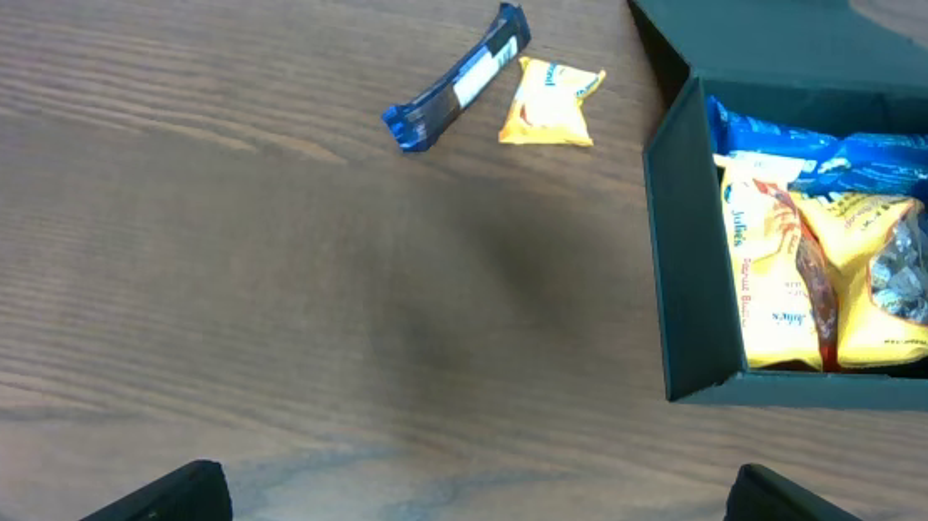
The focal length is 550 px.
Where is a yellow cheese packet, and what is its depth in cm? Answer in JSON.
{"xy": [545, 122], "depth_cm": 36.5}
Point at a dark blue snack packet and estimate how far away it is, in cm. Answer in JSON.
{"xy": [415, 119], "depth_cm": 35.4}
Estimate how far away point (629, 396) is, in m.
0.328
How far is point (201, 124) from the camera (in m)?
0.369
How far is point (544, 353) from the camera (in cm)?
33.3
